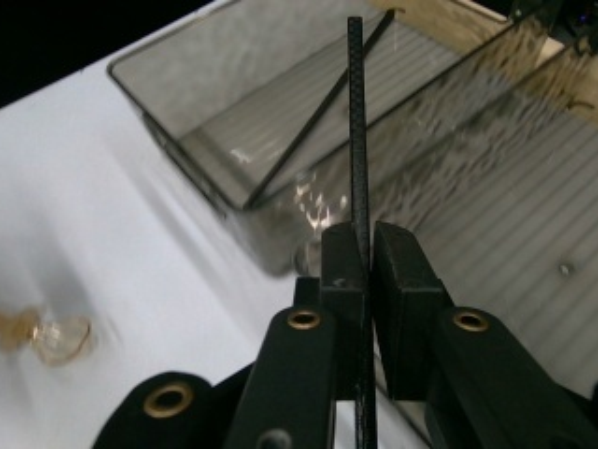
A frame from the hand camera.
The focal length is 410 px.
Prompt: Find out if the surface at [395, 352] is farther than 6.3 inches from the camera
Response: no

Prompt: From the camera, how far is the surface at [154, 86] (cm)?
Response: 28.4 centimetres.

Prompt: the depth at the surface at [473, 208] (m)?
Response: 0.252 metres, roughly.

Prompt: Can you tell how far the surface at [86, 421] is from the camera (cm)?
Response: It's roughly 22.0 centimetres from the lens.

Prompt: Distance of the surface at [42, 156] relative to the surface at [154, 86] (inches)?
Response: Estimated: 4.9 inches.

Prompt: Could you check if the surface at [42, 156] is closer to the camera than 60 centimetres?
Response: yes

